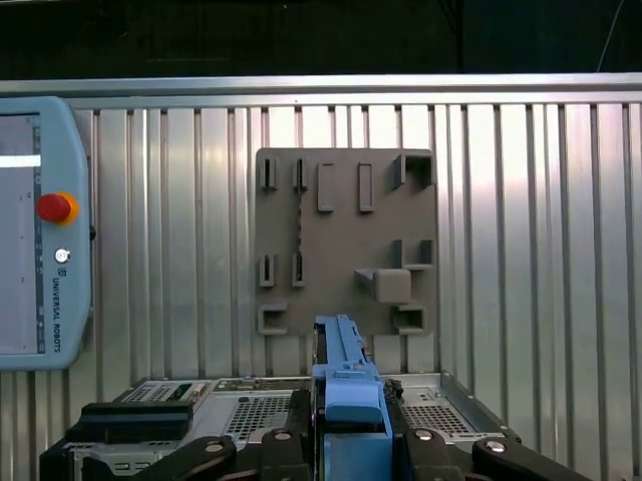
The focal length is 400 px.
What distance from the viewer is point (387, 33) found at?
1290mm

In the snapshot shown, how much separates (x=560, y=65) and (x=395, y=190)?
124.1 cm

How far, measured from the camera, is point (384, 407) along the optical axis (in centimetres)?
13.0

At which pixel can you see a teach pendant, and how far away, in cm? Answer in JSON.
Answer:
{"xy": [30, 231], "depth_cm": 42.3}

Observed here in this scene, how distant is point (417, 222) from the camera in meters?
0.463

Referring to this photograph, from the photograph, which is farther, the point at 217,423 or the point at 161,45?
the point at 161,45

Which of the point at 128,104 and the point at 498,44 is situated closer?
the point at 128,104

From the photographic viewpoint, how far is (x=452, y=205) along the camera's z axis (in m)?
0.472

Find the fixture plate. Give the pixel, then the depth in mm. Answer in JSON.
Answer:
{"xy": [342, 231], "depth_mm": 458}

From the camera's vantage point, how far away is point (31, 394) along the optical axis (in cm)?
45.7

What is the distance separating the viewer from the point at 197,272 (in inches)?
18.19

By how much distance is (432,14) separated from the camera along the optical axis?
4.249 ft

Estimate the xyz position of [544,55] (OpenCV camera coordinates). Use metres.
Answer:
(0.751, -0.637, 1.314)

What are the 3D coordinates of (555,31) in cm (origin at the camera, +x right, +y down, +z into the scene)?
(79.0, -72.0, 131.8)

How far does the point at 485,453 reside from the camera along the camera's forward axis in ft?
0.344

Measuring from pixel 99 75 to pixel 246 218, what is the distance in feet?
3.776

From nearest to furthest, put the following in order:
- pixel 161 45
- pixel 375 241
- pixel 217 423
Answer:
pixel 217 423 → pixel 375 241 → pixel 161 45

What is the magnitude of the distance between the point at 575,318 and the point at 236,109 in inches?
18.64

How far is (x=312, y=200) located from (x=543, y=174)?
27.9 cm
